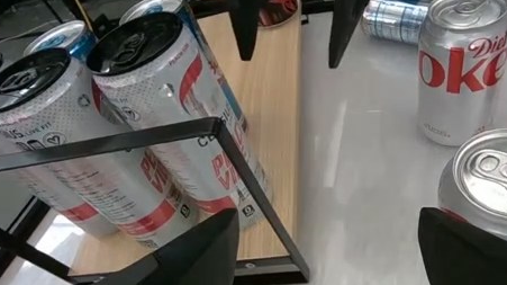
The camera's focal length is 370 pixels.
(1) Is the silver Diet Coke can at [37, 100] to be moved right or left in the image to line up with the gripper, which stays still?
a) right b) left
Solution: a
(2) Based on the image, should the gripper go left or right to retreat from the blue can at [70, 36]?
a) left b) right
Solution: b
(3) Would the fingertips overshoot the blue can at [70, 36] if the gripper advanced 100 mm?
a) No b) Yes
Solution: a
